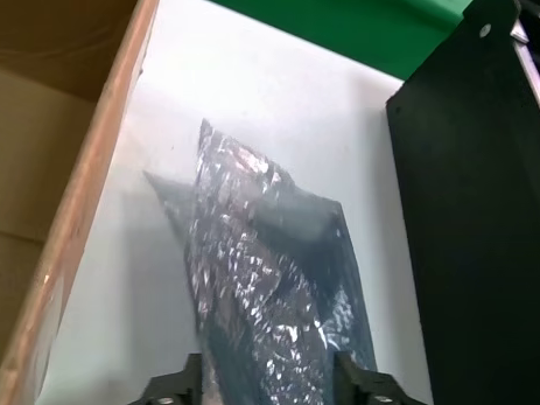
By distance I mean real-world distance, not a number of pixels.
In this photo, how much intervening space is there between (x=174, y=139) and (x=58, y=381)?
0.188m

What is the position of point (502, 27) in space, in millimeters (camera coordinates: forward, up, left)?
(360, 137, -181)

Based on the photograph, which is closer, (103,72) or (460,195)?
(103,72)

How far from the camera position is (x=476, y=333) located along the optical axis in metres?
0.320

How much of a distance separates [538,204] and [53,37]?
33.3cm

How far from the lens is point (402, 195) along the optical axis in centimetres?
43.3

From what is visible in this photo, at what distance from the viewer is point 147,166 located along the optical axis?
0.333m

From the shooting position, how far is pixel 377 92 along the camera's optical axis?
1.661ft

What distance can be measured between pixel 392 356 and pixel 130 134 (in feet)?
0.844

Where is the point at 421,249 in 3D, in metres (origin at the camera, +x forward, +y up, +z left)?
(0.391, -0.039, -0.128)

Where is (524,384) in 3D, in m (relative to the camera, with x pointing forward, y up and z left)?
(0.279, -0.109, -0.153)

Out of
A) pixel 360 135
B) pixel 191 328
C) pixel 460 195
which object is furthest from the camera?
pixel 360 135

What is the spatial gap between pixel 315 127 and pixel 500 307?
219 millimetres

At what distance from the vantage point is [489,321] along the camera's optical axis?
31.2 cm

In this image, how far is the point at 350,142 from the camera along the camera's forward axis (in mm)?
445

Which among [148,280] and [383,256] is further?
[383,256]

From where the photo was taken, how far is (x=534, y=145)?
308 millimetres

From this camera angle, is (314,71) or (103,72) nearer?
(103,72)

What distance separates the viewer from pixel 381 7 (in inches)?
29.81

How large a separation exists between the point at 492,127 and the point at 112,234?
11.22 inches

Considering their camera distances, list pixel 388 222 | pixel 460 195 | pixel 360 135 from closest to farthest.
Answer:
1. pixel 460 195
2. pixel 388 222
3. pixel 360 135

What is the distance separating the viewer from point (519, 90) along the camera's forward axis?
33.0 centimetres

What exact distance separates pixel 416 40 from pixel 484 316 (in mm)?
615
